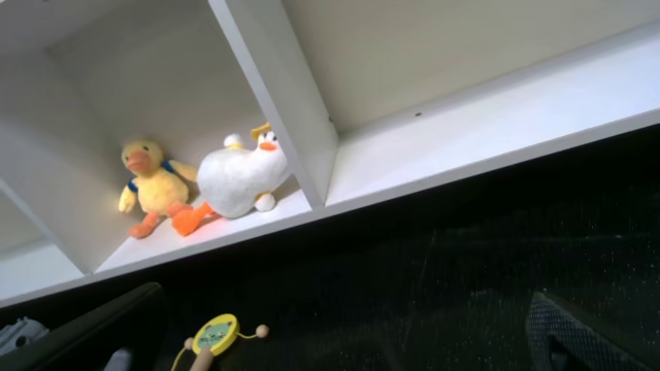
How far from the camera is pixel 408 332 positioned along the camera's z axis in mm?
275

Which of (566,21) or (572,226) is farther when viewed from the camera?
(566,21)

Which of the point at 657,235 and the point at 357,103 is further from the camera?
the point at 357,103

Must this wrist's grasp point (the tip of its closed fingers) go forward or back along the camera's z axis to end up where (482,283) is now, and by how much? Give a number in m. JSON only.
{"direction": "forward", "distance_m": 0.190}

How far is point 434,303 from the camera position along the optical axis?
0.290 m

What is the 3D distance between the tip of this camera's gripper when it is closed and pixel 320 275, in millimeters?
290

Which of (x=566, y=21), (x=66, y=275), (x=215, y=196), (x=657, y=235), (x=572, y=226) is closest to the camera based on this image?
(x=657, y=235)

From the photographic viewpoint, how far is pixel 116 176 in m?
0.480

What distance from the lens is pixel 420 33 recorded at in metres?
0.413

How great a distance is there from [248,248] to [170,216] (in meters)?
0.117

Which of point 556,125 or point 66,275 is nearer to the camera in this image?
point 556,125

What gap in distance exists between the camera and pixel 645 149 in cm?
34.4

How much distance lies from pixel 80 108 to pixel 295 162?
1.163 feet

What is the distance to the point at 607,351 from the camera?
0.068 meters

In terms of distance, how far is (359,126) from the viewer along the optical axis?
476mm

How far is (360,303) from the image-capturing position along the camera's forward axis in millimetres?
323

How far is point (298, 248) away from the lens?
44.4cm

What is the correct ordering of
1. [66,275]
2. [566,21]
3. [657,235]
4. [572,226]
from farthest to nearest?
1. [66,275]
2. [566,21]
3. [572,226]
4. [657,235]

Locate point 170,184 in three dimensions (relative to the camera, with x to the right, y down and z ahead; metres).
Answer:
(-0.213, -0.005, 0.455)

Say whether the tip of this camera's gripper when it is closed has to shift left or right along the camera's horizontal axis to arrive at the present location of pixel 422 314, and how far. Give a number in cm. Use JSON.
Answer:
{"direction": "right", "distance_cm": 7.9}

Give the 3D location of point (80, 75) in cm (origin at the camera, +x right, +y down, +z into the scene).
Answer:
(-33.4, -15.3, 45.2)

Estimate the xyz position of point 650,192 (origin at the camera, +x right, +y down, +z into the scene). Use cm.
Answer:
(28.7, 0.3, 29.9)

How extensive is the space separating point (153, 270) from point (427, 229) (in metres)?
0.455

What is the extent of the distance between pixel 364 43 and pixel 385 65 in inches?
1.49

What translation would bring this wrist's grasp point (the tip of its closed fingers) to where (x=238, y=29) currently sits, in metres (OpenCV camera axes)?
(-0.068, -0.155, 0.156)

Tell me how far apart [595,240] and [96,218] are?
544 mm

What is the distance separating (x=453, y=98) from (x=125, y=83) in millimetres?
434
